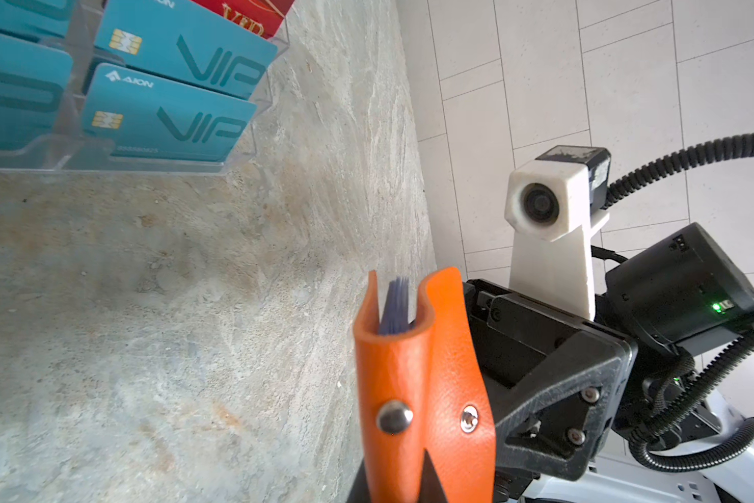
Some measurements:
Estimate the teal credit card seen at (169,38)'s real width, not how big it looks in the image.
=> 36 mm
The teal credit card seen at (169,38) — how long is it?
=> 80 mm
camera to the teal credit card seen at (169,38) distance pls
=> 157 mm
